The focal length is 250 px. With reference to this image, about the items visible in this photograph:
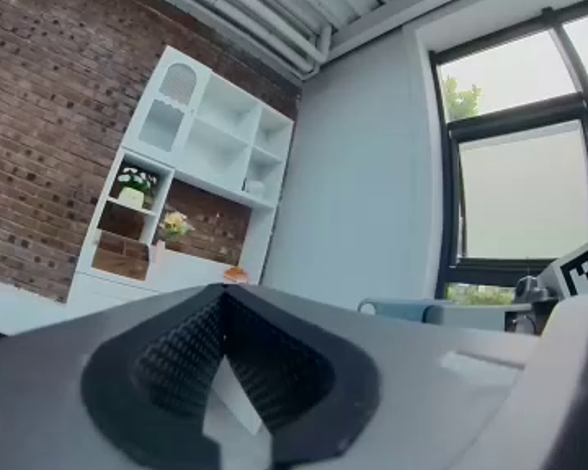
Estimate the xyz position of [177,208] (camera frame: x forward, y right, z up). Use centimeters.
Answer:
(144.4, -73.1, 14.8)

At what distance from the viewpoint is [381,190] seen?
158.0cm

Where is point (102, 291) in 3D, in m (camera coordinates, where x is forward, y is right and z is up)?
(0.670, -0.603, -0.225)

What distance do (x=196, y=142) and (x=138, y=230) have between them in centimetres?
67.6

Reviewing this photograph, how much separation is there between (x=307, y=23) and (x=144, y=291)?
7.897 ft

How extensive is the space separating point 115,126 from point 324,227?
154.3 cm

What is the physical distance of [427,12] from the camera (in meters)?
1.377

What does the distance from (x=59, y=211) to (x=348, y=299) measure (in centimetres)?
174.4

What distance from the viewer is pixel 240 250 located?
6.075 feet

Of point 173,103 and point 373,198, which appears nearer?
point 173,103

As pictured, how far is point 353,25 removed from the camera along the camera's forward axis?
66.30 inches

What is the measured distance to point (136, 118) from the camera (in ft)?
3.004

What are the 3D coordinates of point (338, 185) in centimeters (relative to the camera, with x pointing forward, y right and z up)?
(179.2, 32.9, 34.6)

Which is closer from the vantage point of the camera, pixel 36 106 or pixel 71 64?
pixel 36 106

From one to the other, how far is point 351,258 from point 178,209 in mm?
1138

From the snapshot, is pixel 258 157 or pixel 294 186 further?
pixel 294 186

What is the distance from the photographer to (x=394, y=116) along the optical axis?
1569 mm

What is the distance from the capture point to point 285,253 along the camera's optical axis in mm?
1986

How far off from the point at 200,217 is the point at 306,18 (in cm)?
196.5

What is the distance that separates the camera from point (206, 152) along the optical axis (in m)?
1.465

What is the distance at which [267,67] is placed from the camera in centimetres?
188.8
